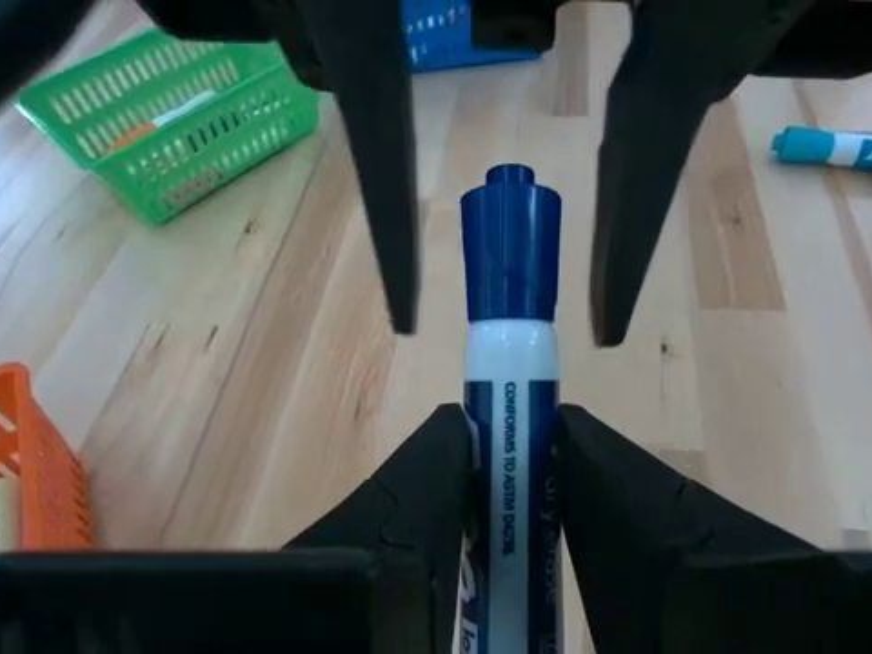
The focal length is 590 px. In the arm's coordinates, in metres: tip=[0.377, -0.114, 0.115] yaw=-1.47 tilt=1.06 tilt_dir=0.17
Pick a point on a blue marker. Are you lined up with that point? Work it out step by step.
Blue marker: pixel (511, 273)
Going straight down, the gripper lands at: (514, 435)
Error right in the image: about 0.002 m
Error up in the image: about 0.015 m
Image right, in the arm's axes = (cos(yaw), sin(yaw)) = (cos(-1.47), sin(-1.47)) = (0.101, -0.995)
Image up, in the arm's axes = (-sin(yaw), cos(yaw)) = (0.995, 0.101)
Move = error right * image right + error up * image up = 0.002 * (0.101, -0.995) + 0.015 * (0.995, 0.101) = (0.015, 0.000) m
Goal = tip + move = (0.377, -0.114) + (0.015, 0.000) = (0.392, -0.114) m
Distance to move = sqrt(0.015^2 + 0.000^2) = 0.015 m
Lined up (within 0.02 m)? 0.015 < 0.02, so yes
